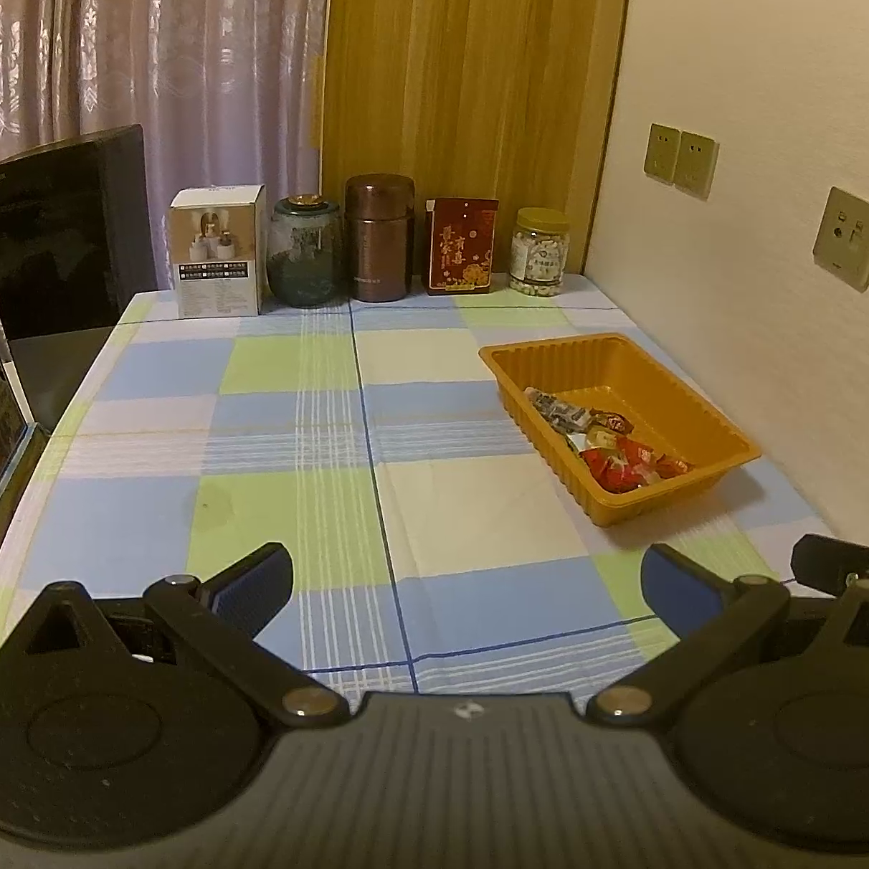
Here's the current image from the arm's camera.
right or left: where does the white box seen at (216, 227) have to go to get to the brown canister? right
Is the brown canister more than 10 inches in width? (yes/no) no
